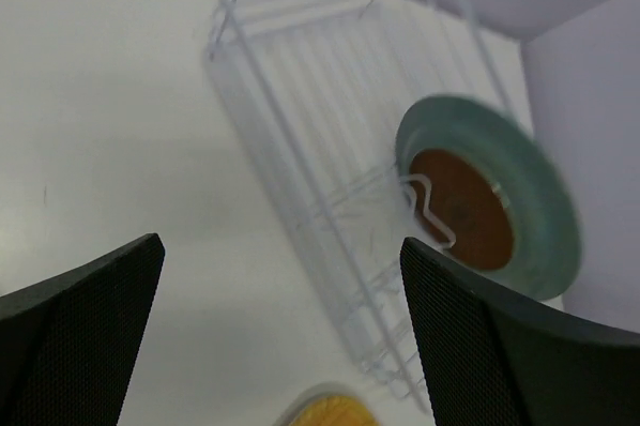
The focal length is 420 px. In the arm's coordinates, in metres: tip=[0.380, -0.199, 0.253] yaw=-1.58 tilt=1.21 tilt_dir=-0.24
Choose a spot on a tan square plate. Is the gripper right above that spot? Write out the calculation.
Tan square plate: at (329, 421)
Where the gripper would land: (142, 276)
Error right in the picture ≈ 0.181 m
Error up in the picture ≈ -0.128 m
Picture right, in the arm's axes = (cos(yaw), sin(yaw)) = (cos(-1.58), sin(-1.58)) = (-0.009, -1.000)
Picture up, in the arm's axes = (-sin(yaw), cos(yaw)) = (1.000, -0.009)
Move = error right × picture right + error up × picture up = 0.181 × (-0.009, -1.000) + (-0.128) × (1.000, -0.009) = (-0.130, -0.180) m
New position = tip + move = (0.380, -0.199) + (-0.130, -0.180) = (0.250, -0.379) m
Distance to move = √((-0.130)² + (-0.180)²) = 0.222 m
Lined up (within 0.02 m)? 0.222 ≥ 0.02, so no
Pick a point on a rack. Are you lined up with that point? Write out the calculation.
Rack: at (276, 137)
Where the gripper would land: (142, 276)
Error right in the picture ≈ 0.120 m
Error up in the picture ≈ 0.148 m
Picture right, in the arm's axes = (cos(yaw), sin(yaw)) = (cos(-1.58), sin(-1.58)) = (-0.009, -1.000)
Picture up, in the arm's axes = (-sin(yaw), cos(yaw)) = (1.000, -0.009)
Move = error right × picture right + error up × picture up = 0.120 × (-0.009, -1.000) + 0.148 × (1.000, -0.009) = (0.147, -0.121) m
New position = tip + move = (0.380, -0.199) + (0.147, -0.121) = (0.527, -0.320) m
Distance to move = √(0.147² + (-0.121)²) = 0.190 m
Lined up (within 0.02 m)? 0.190 ≥ 0.02, so no
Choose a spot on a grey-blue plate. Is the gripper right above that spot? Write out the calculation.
Grey-blue plate: at (490, 202)
Where the gripper would land: (142, 276)
Error right in the picture ≈ 0.249 m
Error up in the picture ≈ 0.064 m
Picture right, in the arm's axes = (cos(yaw), sin(yaw)) = (cos(-1.58), sin(-1.58)) = (-0.009, -1.000)
Picture up, in the arm's axes = (-sin(yaw), cos(yaw)) = (1.000, -0.009)
Move = error right × picture right + error up × picture up = 0.249 × (-0.009, -1.000) + 0.064 × (1.000, -0.009) = (0.062, -0.250) m
New position = tip + move = (0.380, -0.199) + (0.062, -0.250) = (0.442, -0.449) m
Distance to move = √(0.062² + (-0.250)²) = 0.258 m
Lined up (within 0.02 m)? 0.258 ≥ 0.02, so no
